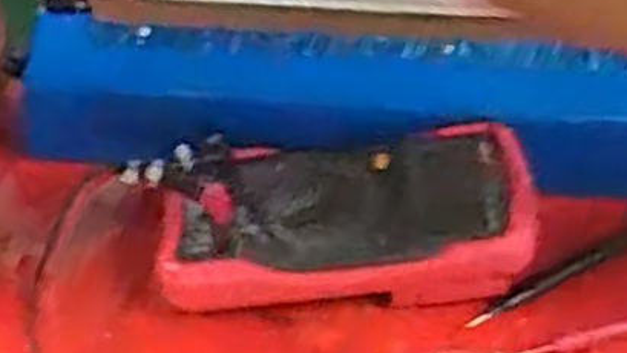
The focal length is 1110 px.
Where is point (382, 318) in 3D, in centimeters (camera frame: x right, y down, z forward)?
(3.7, 7.6, 58.5)

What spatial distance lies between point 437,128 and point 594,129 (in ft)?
0.29

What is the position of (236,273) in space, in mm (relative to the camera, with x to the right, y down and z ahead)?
(-39, 49, 557)

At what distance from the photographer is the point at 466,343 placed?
1.880 ft

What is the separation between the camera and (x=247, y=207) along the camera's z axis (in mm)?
585

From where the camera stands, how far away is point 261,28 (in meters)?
0.64

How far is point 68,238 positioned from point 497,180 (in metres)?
0.24

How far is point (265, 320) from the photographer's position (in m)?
0.59

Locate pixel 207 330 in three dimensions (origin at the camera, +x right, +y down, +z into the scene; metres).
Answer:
(-0.056, 0.082, 0.585)

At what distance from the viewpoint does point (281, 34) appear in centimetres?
64.4

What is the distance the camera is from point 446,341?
57.3 centimetres

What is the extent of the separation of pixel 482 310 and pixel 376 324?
0.188ft

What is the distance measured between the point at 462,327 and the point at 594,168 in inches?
5.28

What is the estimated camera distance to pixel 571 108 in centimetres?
61.2

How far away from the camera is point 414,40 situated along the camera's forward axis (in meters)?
0.63

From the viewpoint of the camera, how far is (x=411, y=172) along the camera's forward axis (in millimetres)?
608

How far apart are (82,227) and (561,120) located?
27.3cm
